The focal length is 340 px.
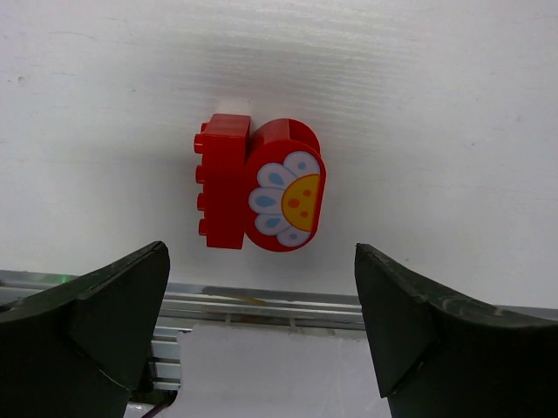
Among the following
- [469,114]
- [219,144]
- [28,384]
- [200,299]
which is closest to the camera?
[28,384]

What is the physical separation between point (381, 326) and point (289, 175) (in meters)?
0.078

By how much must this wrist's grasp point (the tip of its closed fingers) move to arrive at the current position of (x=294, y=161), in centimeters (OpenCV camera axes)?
(1.5, -4.0, 0.7)

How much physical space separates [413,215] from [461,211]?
1.11 inches

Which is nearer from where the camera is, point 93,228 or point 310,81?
point 310,81

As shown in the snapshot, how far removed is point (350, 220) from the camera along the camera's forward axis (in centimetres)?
21.1

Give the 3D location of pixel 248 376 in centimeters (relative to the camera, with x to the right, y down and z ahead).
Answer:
(-2.1, 14.3, 29.6)

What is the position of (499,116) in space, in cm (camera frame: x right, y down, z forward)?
(11.6, -4.9, 17.4)

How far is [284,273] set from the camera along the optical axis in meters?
0.236

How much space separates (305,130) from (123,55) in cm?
9.6

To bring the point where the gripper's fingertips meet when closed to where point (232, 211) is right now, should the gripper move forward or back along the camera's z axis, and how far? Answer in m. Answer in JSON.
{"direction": "forward", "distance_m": 0.022}

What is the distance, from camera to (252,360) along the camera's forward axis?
0.934 feet

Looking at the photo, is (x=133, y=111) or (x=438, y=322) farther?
(x=133, y=111)

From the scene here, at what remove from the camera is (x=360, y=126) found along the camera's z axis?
0.586ft

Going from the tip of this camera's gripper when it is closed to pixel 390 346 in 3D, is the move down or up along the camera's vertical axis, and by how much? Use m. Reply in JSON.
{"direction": "down", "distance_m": 0.024}

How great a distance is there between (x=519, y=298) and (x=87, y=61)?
0.309m

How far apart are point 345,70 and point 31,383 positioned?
164 millimetres

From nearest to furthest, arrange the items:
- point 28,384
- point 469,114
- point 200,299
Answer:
1. point 28,384
2. point 469,114
3. point 200,299

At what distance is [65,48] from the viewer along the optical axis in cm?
16.1

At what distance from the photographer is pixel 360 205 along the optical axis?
20.5 cm

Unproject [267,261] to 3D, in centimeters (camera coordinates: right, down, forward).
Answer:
(-0.3, 3.3, 23.0)

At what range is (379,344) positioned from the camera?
4.45 inches

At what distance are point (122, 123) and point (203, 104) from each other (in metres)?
0.046

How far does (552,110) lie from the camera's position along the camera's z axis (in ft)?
0.562

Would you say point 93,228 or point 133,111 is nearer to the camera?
point 133,111

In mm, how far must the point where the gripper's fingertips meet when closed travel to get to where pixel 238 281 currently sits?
99

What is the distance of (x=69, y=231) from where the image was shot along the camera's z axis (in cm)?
22.1
